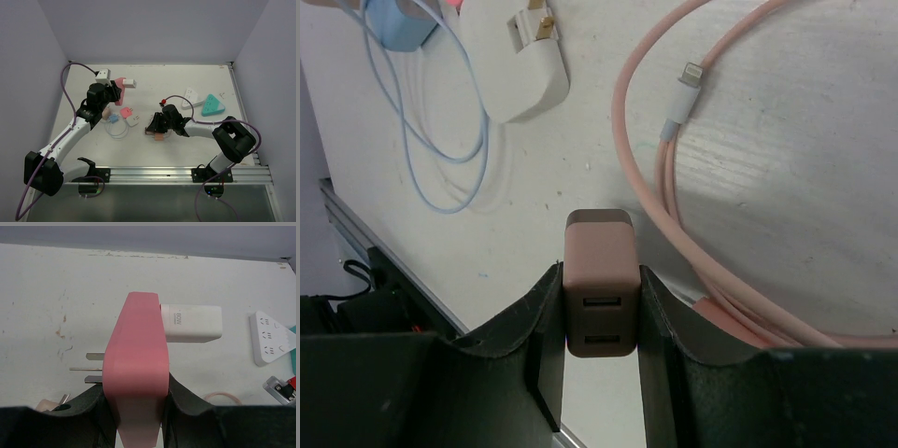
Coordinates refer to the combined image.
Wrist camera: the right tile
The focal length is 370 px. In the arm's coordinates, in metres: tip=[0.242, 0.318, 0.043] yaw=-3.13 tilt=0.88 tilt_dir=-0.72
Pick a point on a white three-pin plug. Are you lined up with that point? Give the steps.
White three-pin plug: at (519, 66)
Where the gripper would land if it went straight down: (650, 251)
Gap right in the picture: about -0.065 m
Gap up in the picture: about 0.082 m
Picture right, in the arm's axes = (cos(yaw), sin(yaw)) = (cos(-3.13), sin(-3.13)) = (-1.000, -0.012)
Picture up, in the arm's axes = (-sin(yaw), cos(yaw)) = (0.012, -1.000)
Move = gap right * picture right + gap up * picture up = -0.065 * (-1.000, -0.012) + 0.082 * (0.012, -1.000) = (0.066, -0.081) m
Target = tip + move = (0.242, 0.318) + (0.066, -0.081) = (0.308, 0.237) m
Distance to move = sqrt(0.066^2 + (-0.081)^2) = 0.104 m
Lined up (within 0.02 m)? 0.104 >= 0.02, so no
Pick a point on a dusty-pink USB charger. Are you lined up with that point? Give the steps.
Dusty-pink USB charger: at (599, 280)
Where the gripper would land if it went straight down: (650, 251)
Gap right in the picture: about 0.017 m (measured in the arm's xy plane; from this camera angle, the point appears left of the landing spot)
Gap up in the picture: about 0.011 m (measured in the arm's xy plane; from this camera angle, the point appears below the landing spot)
Picture right, in the arm's axes = (cos(yaw), sin(yaw)) = (cos(-3.13), sin(-3.13)) = (-1.000, -0.012)
Picture up, in the arm's axes = (-sin(yaw), cos(yaw)) = (0.012, -1.000)
Move = gap right * picture right + gap up * picture up = 0.017 * (-1.000, -0.012) + 0.011 * (0.012, -1.000) = (-0.017, -0.011) m
Target = tip + move = (0.242, 0.318) + (-0.017, -0.011) = (0.225, 0.307) m
Distance to move = sqrt((-0.017)^2 + (-0.011)^2) = 0.02025 m
Lined up (within 0.02 m)? 0.02025 >= 0.02, so no
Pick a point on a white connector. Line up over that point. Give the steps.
White connector: at (682, 103)
Where the gripper would land if it went straight down: (650, 251)
Gap right in the picture: about 0.015 m
Gap up in the picture: about 0.066 m
Picture right, in the arm's axes = (cos(yaw), sin(yaw)) = (cos(-3.13), sin(-3.13)) = (-1.000, -0.012)
Picture up, in the arm's axes = (-sin(yaw), cos(yaw)) = (0.012, -1.000)
Move = gap right * picture right + gap up * picture up = 0.015 * (-1.000, -0.012) + 0.066 * (0.012, -1.000) = (-0.014, -0.066) m
Target = tip + move = (0.242, 0.318) + (-0.014, -0.066) = (0.228, 0.252) m
Distance to move = sqrt((-0.014)^2 + (-0.066)^2) = 0.067 m
Lined up to begin with (within 0.02 m)? 0.067 >= 0.02, so no
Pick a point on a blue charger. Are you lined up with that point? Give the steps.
Blue charger: at (398, 23)
Where the gripper would land if it went straight down: (650, 251)
Gap right in the picture: about -0.168 m
Gap up in the picture: about 0.111 m
Picture right, in the arm's axes = (cos(yaw), sin(yaw)) = (cos(-3.13), sin(-3.13)) = (-1.000, -0.012)
Picture up, in the arm's axes = (-sin(yaw), cos(yaw)) = (0.012, -1.000)
Move = gap right * picture right + gap up * picture up = -0.168 * (-1.000, -0.012) + 0.111 * (0.012, -1.000) = (0.169, -0.109) m
Target = tip + move = (0.242, 0.318) + (0.169, -0.109) = (0.411, 0.209) m
Distance to move = sqrt(0.169^2 + (-0.109)^2) = 0.201 m
Lined up (within 0.02 m)? 0.201 >= 0.02, so no
